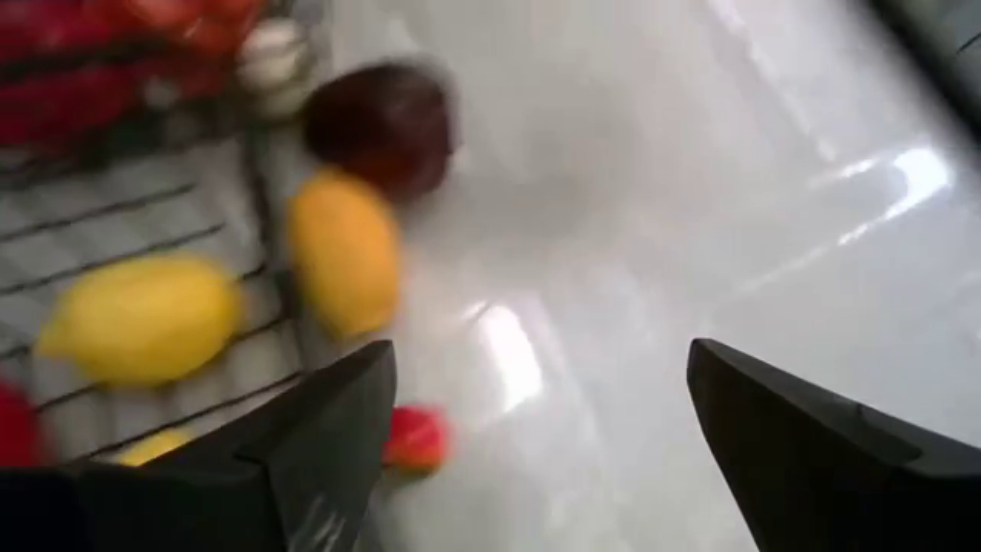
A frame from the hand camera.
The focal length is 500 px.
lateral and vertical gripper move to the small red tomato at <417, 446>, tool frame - Left 4.5 centimeters, down 8.7 centimeters.
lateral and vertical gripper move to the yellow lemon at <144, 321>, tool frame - Left 15.1 centimeters, down 2.9 centimeters.
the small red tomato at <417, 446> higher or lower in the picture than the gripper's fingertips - Lower.
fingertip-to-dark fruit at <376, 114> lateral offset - Left 6.8 centimeters.
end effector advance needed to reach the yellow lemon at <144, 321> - 8.3 centimeters.
